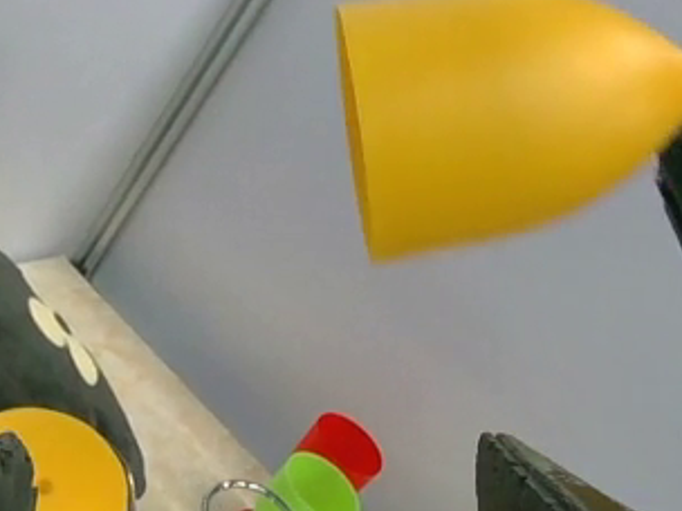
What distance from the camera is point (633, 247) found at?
2.988 ft

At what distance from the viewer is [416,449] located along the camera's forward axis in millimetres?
1027

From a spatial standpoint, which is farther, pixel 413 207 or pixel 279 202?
pixel 279 202

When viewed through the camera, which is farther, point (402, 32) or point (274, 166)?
point (274, 166)

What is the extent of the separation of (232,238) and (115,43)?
0.927 ft

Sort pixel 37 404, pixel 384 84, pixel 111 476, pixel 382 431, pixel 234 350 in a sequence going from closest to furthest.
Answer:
pixel 384 84 < pixel 111 476 < pixel 37 404 < pixel 382 431 < pixel 234 350

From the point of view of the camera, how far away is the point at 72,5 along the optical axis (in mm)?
831

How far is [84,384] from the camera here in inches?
27.32

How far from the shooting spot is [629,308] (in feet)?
3.013

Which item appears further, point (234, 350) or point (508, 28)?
point (234, 350)

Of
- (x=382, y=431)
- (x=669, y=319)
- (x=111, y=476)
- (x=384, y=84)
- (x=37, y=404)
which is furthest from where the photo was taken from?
(x=382, y=431)

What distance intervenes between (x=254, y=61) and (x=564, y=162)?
2.763 feet

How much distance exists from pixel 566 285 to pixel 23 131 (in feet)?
1.931

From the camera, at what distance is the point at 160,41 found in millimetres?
987

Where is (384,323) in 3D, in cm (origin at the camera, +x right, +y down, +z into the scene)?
(4.9, 8.0, 102.7)

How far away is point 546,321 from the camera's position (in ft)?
3.127

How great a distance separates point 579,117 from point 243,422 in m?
0.919

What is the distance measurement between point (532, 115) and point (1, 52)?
0.675m

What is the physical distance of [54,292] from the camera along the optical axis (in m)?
1.055

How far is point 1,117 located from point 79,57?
0.102 m

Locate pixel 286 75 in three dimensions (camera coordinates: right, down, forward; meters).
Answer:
(-0.066, -0.209, 1.045)

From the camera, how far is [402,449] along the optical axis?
3.390 ft

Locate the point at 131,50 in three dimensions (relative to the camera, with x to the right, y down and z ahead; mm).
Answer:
(-228, -221, 955)
